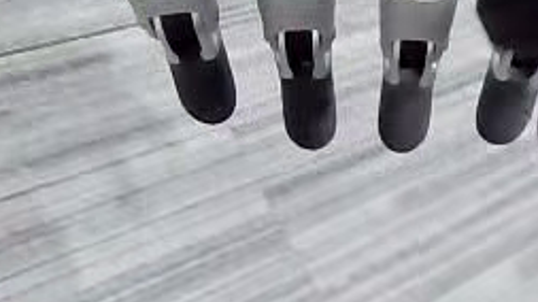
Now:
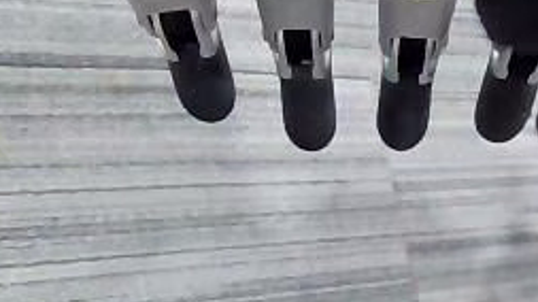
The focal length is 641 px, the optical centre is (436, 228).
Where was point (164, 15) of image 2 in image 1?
on the gripper
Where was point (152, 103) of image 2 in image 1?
out of view
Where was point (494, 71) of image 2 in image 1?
on the gripper
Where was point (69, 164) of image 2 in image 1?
out of view
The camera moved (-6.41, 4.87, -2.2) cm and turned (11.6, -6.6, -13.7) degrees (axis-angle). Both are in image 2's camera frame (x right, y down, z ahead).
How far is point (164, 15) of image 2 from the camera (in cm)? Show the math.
In image 1: it moves with the camera, so can't triangulate
Estimated depth ~ 13.9 cm
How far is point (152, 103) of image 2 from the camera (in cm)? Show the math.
In image 1: out of view, so can't triangulate
Estimated depth ~ 58.4 cm
